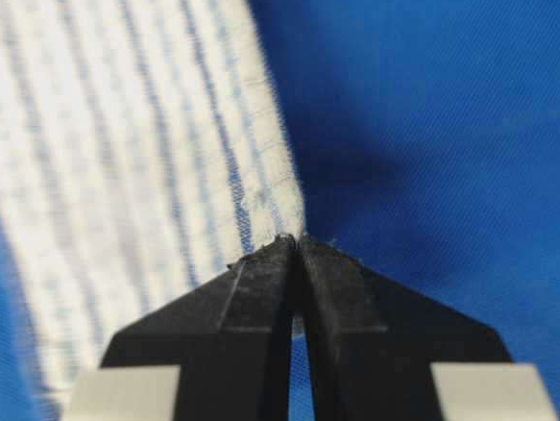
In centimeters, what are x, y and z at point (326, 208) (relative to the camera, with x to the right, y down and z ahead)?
(1.6, -0.1, 22.2)

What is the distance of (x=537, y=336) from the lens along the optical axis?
211 millimetres

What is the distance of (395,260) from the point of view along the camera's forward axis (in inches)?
8.58

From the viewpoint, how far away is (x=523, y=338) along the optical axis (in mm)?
212

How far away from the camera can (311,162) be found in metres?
0.222

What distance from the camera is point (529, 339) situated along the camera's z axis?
21.2 centimetres

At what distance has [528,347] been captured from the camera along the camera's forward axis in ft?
0.695

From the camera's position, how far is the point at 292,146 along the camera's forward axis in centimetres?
22.3

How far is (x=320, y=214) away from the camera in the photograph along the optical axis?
0.730 feet

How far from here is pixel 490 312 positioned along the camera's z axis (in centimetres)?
21.3
